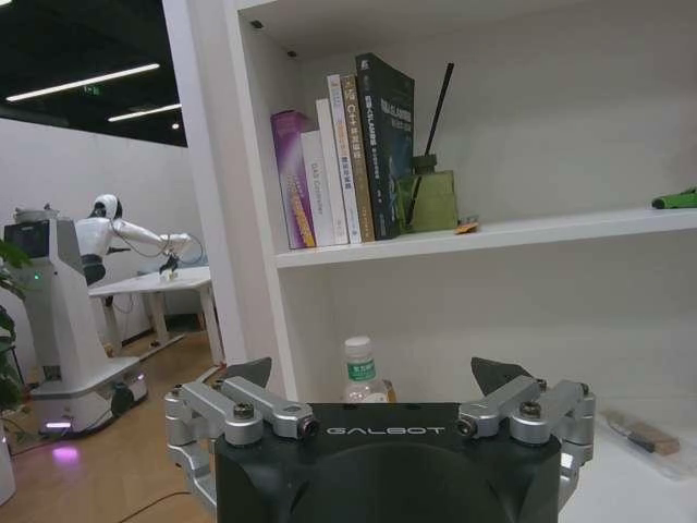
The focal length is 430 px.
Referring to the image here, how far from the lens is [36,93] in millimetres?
5697

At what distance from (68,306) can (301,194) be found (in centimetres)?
243.2

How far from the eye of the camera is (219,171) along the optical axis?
2.881 ft

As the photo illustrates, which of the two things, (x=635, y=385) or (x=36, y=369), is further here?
(x=36, y=369)

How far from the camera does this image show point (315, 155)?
63.0 cm

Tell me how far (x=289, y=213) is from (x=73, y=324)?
7.970 ft

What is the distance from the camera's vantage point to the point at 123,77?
611.7cm

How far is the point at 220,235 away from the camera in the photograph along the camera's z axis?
2.930ft

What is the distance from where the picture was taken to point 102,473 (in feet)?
6.972

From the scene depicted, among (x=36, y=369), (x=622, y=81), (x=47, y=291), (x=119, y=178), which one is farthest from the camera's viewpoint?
(x=119, y=178)

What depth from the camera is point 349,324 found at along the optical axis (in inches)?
33.97

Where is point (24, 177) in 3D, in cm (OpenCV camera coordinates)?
(-274.8, -75.9, 358.4)

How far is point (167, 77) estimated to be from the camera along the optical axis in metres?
6.042

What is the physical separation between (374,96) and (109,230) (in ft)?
9.190

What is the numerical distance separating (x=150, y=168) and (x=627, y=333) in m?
5.237

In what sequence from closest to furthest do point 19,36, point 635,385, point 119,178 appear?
point 635,385 < point 119,178 < point 19,36

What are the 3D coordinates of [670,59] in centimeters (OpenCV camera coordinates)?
(49.9, -32.3, 66.1)

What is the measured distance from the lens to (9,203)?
3.427 metres

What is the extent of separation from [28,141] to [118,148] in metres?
0.974

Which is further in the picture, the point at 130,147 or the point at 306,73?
the point at 130,147

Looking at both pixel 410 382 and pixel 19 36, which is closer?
pixel 410 382

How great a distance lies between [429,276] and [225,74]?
22.04 inches

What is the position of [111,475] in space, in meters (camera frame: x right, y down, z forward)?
(-1.175, 1.030, 2.092)
